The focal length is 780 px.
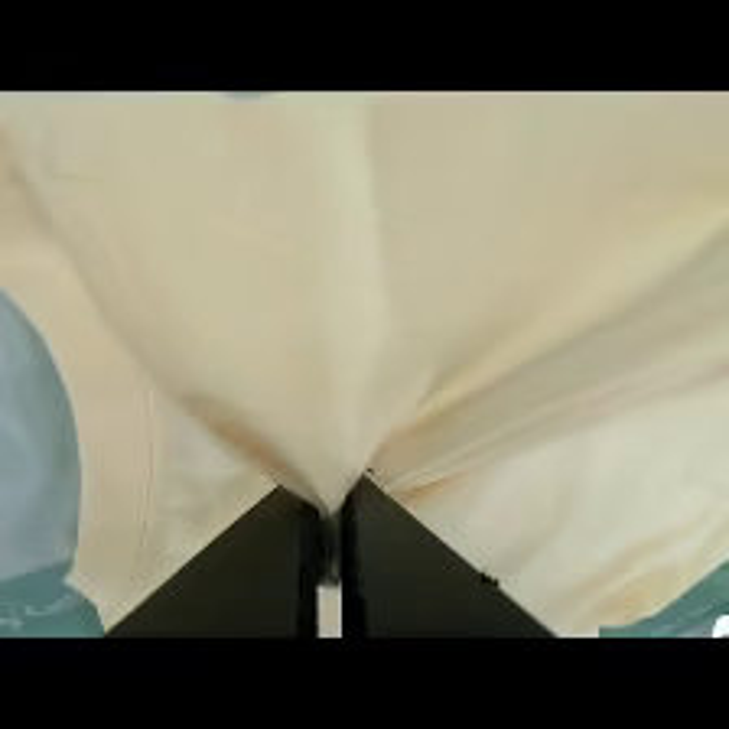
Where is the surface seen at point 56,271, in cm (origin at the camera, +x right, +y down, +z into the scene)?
(-8.4, -3.1, 23.3)

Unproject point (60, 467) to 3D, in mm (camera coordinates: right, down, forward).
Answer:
(-92, 30, 256)

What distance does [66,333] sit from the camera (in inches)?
9.45

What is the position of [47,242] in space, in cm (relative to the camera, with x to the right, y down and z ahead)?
(-8.5, -3.9, 22.8)

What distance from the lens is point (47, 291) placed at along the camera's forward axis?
0.233 m

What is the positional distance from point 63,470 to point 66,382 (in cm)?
3.2

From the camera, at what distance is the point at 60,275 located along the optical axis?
23.4cm

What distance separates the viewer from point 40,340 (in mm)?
233

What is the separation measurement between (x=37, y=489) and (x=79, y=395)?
0.117 feet

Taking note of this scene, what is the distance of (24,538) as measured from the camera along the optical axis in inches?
10.33

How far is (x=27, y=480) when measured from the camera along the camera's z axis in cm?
25.3

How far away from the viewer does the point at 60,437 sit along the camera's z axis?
0.823 ft

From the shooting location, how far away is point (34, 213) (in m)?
0.222

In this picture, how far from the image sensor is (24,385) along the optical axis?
0.781ft
